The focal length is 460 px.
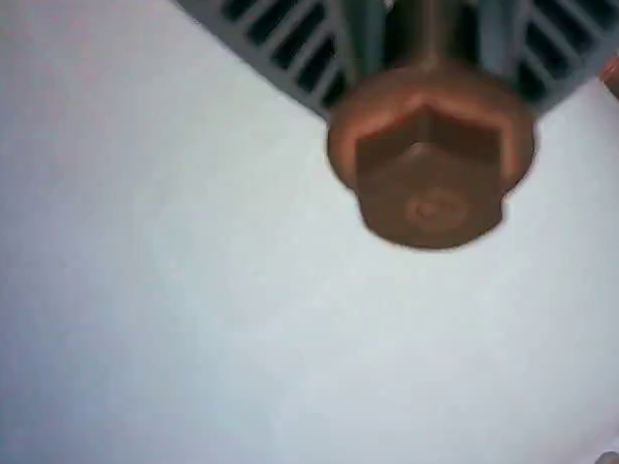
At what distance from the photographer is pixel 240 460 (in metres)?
0.296

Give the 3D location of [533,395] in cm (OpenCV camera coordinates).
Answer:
(13.1, 9.5, 27.1)

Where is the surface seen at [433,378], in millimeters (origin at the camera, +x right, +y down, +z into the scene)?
(74, 88, 277)

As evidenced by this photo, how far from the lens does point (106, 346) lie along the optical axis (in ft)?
0.976

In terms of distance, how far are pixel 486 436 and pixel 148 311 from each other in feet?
0.726

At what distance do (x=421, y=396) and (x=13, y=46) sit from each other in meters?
0.331

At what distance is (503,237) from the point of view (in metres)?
0.264

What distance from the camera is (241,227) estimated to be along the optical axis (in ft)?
0.916

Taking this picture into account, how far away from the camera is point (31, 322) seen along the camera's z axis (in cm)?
30.2

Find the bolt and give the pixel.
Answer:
(429, 171)

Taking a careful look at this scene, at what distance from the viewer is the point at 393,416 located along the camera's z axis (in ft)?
0.926

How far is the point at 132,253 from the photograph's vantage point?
28.9 centimetres

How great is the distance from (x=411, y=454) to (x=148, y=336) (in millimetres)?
180

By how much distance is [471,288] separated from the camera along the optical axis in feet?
0.881

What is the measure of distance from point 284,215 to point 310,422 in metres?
0.130
